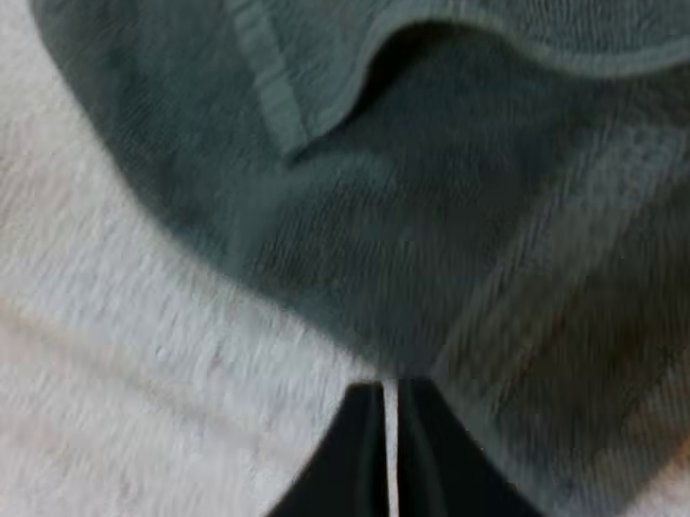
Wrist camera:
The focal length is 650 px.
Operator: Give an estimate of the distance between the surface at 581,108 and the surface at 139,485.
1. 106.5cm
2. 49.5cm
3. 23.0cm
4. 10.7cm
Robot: 3
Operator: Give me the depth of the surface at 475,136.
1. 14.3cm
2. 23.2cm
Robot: 2
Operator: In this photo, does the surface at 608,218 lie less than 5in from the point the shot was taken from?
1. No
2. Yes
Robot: 1
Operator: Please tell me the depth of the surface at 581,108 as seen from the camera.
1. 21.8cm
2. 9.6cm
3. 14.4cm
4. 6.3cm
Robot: 1
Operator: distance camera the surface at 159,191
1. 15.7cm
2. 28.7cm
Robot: 2
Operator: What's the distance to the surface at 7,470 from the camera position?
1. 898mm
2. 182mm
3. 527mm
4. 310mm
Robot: 4
